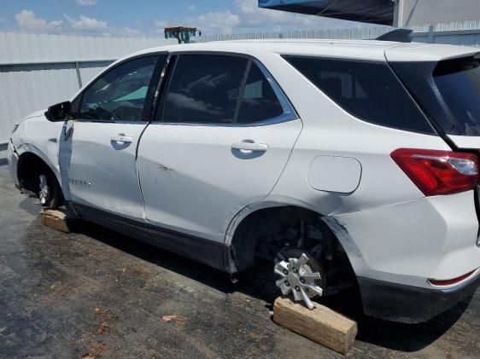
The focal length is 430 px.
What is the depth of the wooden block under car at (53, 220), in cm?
493.0
